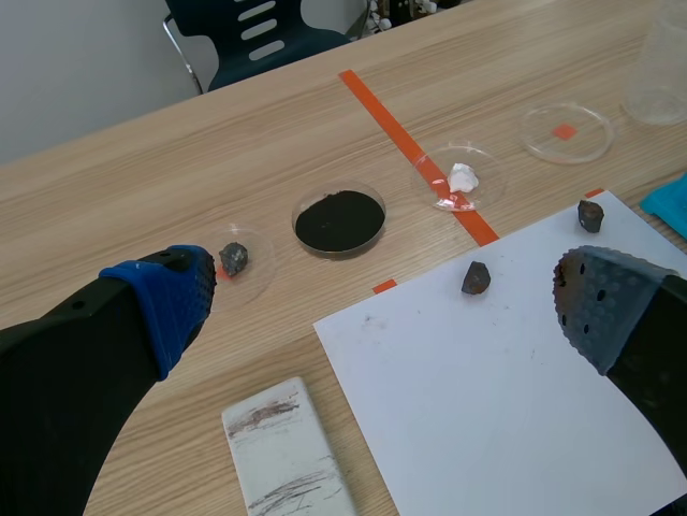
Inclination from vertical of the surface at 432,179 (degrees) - 89 deg
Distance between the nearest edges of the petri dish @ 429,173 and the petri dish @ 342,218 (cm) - 3 centimetres
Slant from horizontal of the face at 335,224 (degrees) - 2 deg
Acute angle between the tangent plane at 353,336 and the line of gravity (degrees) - 88 deg
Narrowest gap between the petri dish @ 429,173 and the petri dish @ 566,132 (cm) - 4 centimetres
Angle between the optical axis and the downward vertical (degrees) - 37 deg
